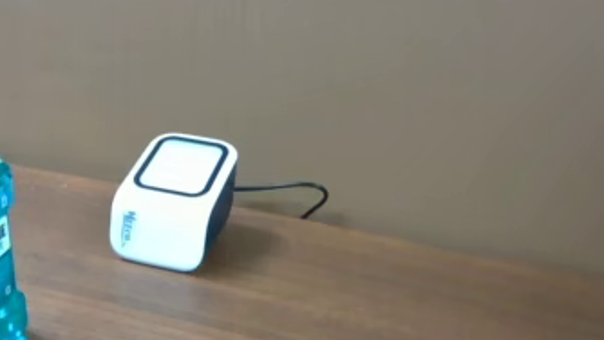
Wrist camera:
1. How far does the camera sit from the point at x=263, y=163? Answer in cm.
about 66.4 centimeters
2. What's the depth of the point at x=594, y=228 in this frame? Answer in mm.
about 614 millimeters
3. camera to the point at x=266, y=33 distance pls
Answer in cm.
about 62.1 centimeters
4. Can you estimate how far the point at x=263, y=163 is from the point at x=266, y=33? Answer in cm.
about 14.1 centimeters
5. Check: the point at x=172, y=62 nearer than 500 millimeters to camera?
nope
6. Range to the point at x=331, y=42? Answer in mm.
about 611 millimeters
